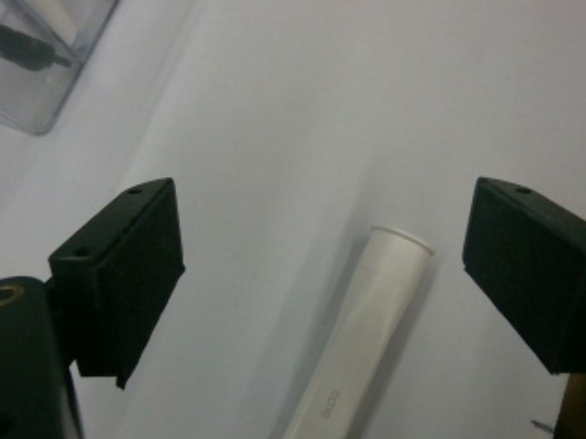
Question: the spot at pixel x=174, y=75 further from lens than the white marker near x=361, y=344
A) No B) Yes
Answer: B

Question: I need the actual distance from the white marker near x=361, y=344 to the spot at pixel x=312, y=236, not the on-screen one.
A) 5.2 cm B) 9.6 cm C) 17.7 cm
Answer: A

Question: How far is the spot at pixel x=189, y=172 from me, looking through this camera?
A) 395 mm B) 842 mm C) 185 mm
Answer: C

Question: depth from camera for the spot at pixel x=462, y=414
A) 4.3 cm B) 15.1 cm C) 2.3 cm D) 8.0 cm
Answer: B

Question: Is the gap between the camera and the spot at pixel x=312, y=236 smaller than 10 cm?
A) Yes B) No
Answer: B

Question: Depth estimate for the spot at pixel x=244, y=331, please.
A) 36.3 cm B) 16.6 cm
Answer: B

